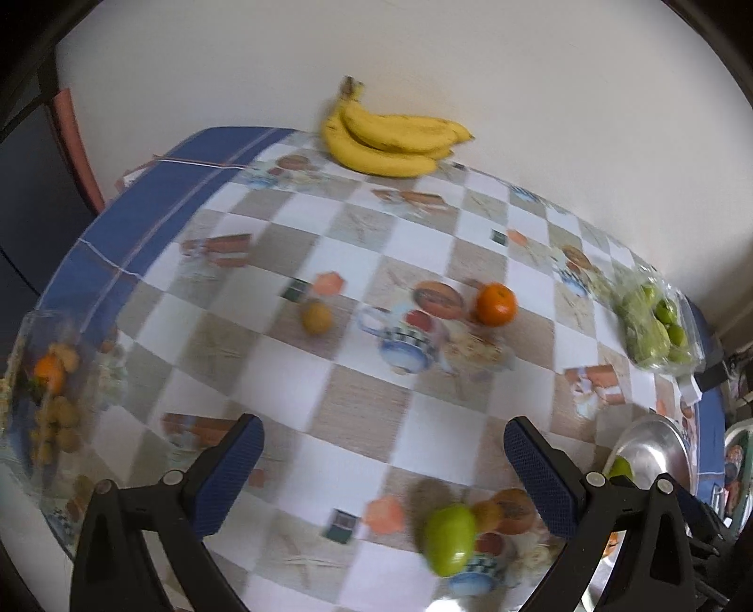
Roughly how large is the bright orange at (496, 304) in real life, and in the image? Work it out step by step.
Physical size ≈ 3.8 cm
Edge pixels: (496, 283), (496, 326)
Size in pixels = 326 − 283 = 43 px
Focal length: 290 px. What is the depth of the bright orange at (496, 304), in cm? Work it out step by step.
Depth = focal length × physical size ÷ size in pixels = 290 × 3.8 ÷ 43 = 25.6 cm
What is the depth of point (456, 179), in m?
0.379
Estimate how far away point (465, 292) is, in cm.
27.8
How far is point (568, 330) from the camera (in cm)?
27.3
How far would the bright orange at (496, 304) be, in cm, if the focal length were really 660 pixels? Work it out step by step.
Depth = focal length × physical size ÷ size in pixels = 660 × 3.8 ÷ 43 = 58.3 cm
